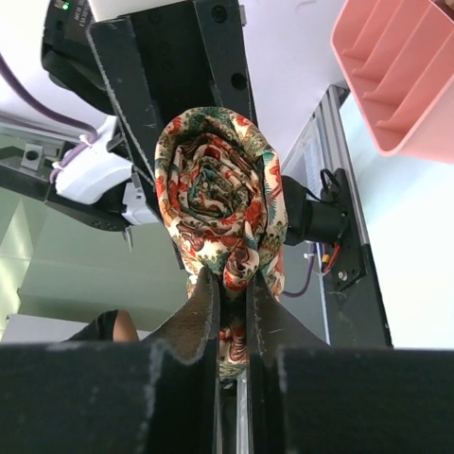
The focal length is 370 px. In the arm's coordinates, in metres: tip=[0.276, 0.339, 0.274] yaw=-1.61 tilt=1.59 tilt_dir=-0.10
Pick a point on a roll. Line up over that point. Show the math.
Roll: pixel (218, 194)
Spot straight below the gripper: right of the picture
Gap right in the picture ≈ 0.021 m (measured in the arm's xy plane; from this camera angle, the point appears left of the landing spot)
Gap up in the picture ≈ 0.018 m
Picture right, in the arm's axes = (cos(yaw), sin(yaw)) = (cos(-1.61), sin(-1.61)) = (-0.039, -0.999)
Picture up, in the arm's axes = (-sin(yaw), cos(yaw)) = (0.999, -0.039)
Move = gap right × picture right + gap up × picture up = 0.021 × (-0.039, -0.999) + 0.018 × (0.999, -0.039) = (0.017, -0.022) m
Target = tip + move = (0.276, 0.339) + (0.017, -0.022) = (0.293, 0.317) m
Distance to move = √(0.017² + (-0.022)²) = 0.028 m
Lined up to begin with (within 0.02 m)? 0.028 ≥ 0.02, so no
